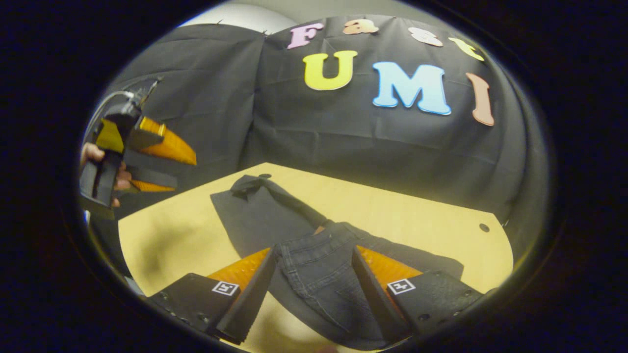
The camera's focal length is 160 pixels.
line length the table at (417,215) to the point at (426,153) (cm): 36.2
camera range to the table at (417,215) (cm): 38.3
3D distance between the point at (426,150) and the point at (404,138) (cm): 12.0
